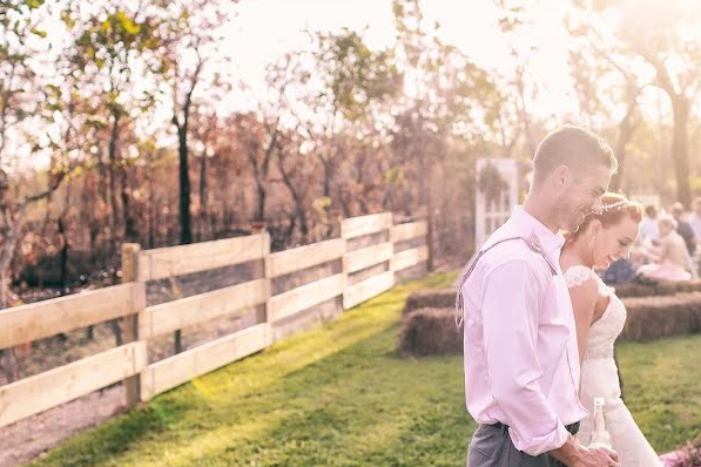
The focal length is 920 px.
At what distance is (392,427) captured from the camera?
23.2ft

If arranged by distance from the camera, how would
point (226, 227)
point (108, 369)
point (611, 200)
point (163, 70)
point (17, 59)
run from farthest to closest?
point (226, 227)
point (163, 70)
point (17, 59)
point (108, 369)
point (611, 200)

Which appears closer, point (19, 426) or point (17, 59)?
point (19, 426)

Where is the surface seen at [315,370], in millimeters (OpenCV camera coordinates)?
(-349, 1370, 9267)

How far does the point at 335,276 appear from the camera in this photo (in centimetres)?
1301

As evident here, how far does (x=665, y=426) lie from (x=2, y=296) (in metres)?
8.91

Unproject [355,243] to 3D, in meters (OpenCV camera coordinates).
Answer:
(0.09, 0.18, 17.11)

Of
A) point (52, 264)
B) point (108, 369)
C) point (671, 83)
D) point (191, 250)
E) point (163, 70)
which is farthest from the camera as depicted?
point (671, 83)

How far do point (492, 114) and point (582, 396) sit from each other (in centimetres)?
2324

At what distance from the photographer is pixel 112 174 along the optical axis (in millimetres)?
21658

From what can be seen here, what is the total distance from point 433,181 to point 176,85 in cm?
760

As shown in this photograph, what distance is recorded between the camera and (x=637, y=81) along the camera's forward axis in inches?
1068

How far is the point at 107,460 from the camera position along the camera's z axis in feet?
21.0

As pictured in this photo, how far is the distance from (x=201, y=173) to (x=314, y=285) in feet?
46.3

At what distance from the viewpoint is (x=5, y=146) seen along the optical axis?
15.0 meters

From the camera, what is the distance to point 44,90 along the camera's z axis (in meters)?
12.6

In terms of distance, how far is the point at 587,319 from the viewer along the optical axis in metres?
3.54

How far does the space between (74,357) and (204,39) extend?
10.9 m

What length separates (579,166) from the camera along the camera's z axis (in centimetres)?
251

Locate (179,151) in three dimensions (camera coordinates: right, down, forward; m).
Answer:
(-4.27, -2.04, 23.15)

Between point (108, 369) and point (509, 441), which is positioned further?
point (108, 369)

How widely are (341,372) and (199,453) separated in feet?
9.23

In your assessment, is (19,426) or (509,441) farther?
(19,426)
